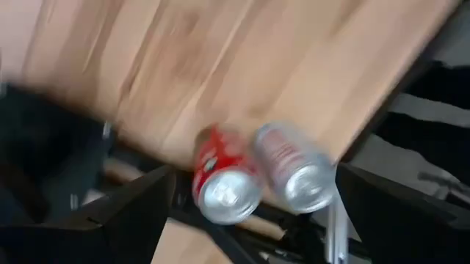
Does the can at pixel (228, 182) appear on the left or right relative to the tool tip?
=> Left.
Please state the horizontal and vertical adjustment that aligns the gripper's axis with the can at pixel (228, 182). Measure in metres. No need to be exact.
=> 0.02 m left; 0.05 m down.
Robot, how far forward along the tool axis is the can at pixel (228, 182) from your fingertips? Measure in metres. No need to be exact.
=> About 0.08 m.
